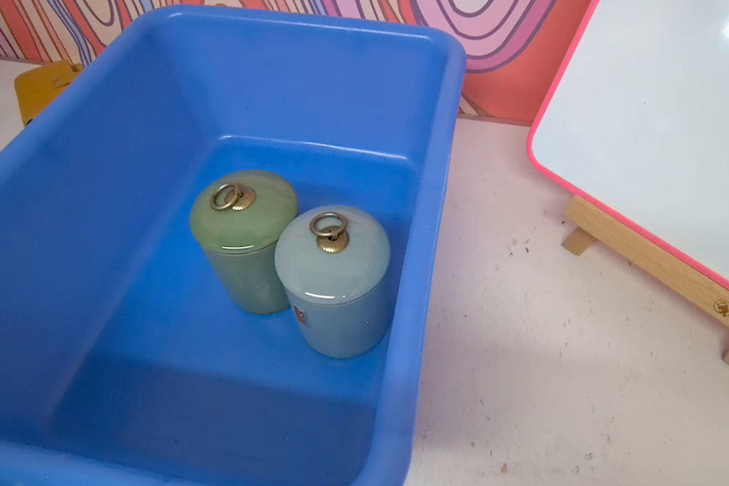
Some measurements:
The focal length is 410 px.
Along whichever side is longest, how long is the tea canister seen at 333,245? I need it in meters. Somewhere around 0.110 meters.
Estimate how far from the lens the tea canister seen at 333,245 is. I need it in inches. About 10.9 inches from the camera.
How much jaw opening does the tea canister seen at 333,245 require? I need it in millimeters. roughly 68 millimeters
